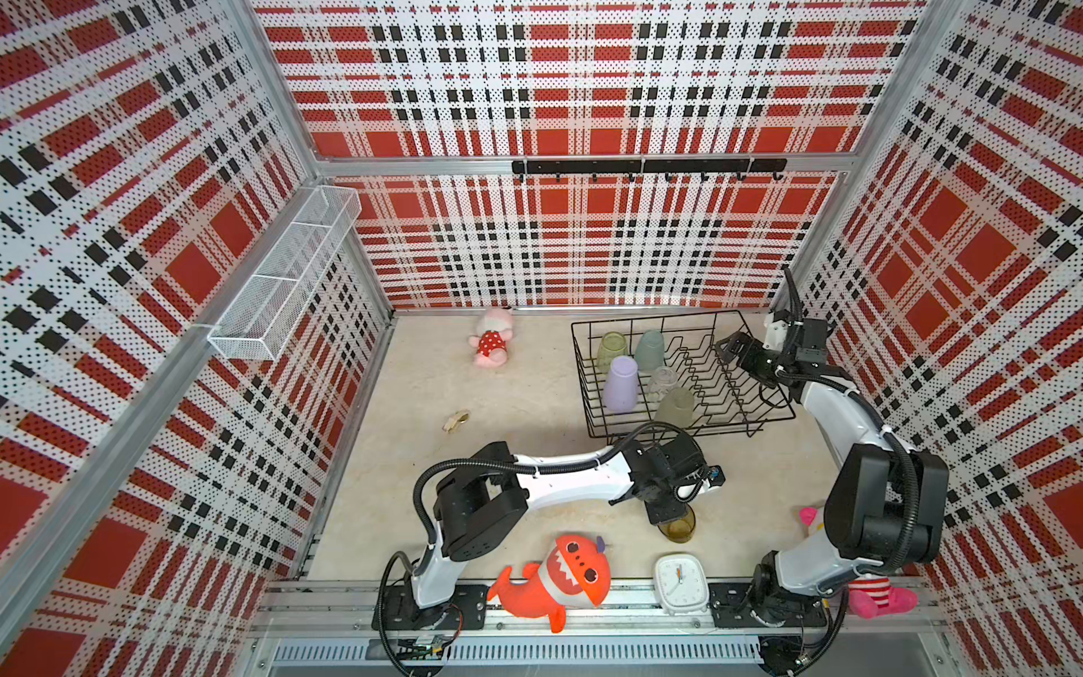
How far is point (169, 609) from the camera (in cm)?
58.9
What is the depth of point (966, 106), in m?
0.69
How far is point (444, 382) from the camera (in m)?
1.08
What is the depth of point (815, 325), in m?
0.69
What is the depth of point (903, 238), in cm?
81.7
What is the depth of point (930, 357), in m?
0.75
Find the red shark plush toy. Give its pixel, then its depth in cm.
(578, 568), 71.1 cm
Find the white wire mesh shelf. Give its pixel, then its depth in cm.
(282, 286), 75.5 cm
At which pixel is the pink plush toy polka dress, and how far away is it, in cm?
(493, 326), 110.7 cm
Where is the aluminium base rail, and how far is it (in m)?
(300, 627), 0.730 m
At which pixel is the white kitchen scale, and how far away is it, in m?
(682, 579), 0.753 m
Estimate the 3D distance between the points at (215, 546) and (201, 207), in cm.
54.1
